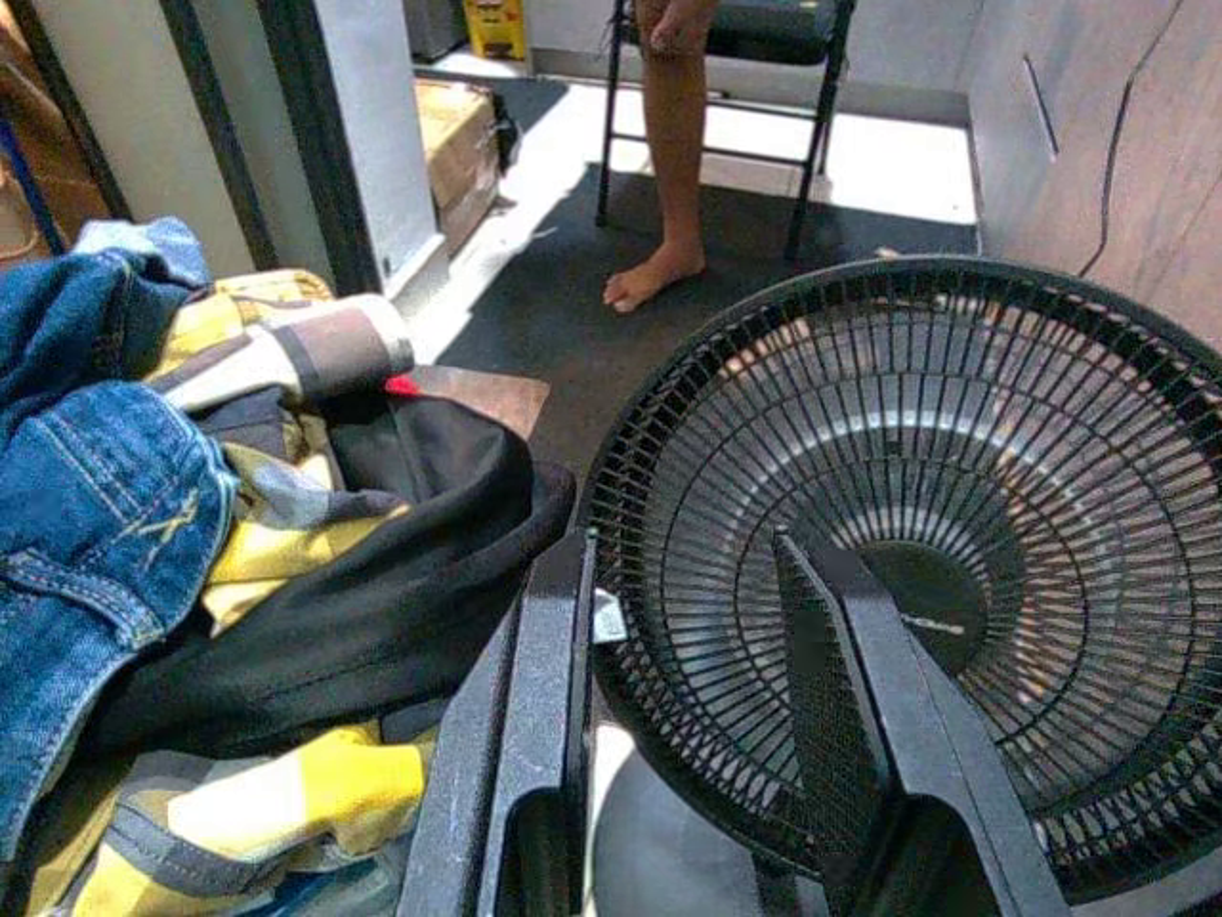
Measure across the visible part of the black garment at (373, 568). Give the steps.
Physical size ≈ 14.5 cm
Opposite edges: (231, 755), (487, 419)
Apparent size = sqrt((487 - 231)^2 + (755 - 419)^2) = 422 px
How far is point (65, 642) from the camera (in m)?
0.208
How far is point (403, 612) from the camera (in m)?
0.236
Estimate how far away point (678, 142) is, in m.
1.158
